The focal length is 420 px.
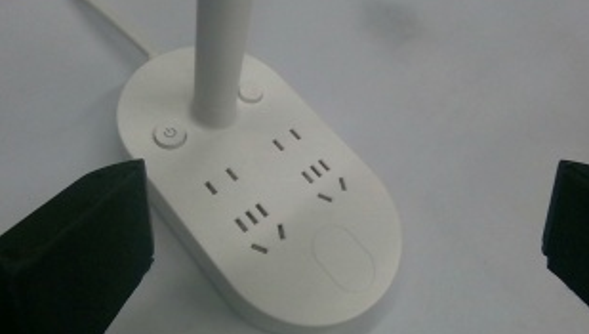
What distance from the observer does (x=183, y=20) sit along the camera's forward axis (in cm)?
29.7

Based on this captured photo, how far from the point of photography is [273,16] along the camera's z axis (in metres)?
0.319

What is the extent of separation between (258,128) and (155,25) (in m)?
0.126

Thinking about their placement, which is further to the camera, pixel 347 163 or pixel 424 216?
pixel 424 216

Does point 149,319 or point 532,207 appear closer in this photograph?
point 149,319

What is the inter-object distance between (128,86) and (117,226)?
0.547 ft

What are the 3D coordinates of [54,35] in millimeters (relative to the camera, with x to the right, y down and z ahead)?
(-154, -85, 267)

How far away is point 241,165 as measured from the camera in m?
0.215

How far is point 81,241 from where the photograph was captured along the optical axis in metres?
0.068

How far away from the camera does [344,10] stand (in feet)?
1.119

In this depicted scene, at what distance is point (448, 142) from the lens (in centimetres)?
29.5

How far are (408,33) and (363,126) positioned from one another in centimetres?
11.5

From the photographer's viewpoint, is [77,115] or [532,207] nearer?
[77,115]

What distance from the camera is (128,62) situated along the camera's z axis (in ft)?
0.883

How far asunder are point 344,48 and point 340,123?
0.072 metres

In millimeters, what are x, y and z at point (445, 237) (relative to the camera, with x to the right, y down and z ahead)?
(94, 44, 257)

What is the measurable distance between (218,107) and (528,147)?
0.241 metres

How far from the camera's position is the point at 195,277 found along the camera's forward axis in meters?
0.215

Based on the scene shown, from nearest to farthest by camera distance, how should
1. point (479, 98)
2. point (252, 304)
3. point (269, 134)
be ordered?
point (252, 304), point (269, 134), point (479, 98)

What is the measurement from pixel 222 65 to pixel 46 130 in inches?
4.76

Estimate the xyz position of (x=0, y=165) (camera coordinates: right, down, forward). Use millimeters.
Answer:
(-154, -1, 221)

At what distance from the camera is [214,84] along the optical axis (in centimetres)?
19.5

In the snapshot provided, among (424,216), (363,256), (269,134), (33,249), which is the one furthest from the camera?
(424,216)
